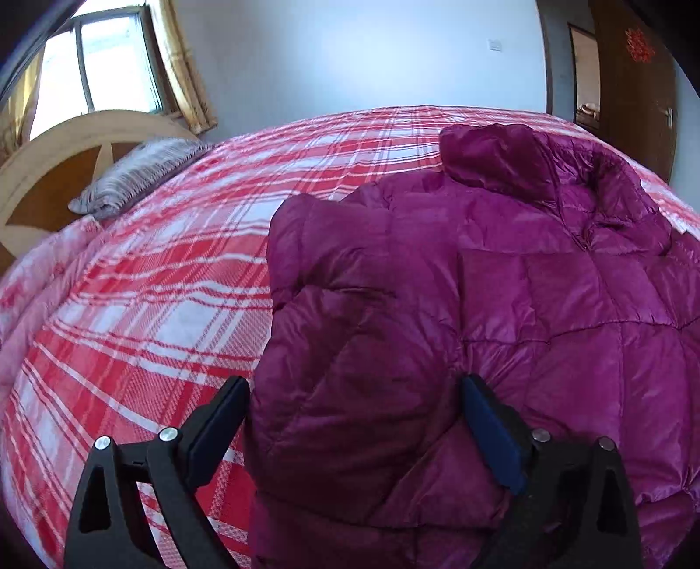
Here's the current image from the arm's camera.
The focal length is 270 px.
The spot at (441,316) is at a depth of 114 mm.
In the real scene, the spot at (197,290) and the spot at (241,460) are separated by 150 mm, point to point.
The range from the camera to the spot at (207,171) is 572 mm.
Given the spot at (534,143) and the spot at (503,161), the farther one from the lens is the spot at (503,161).
Seen from the camera, the spot at (303,276) lies at a depth of 129 mm.
Between the spot at (241,460) and the spot at (197,290), the one more in the foreground is the spot at (241,460).
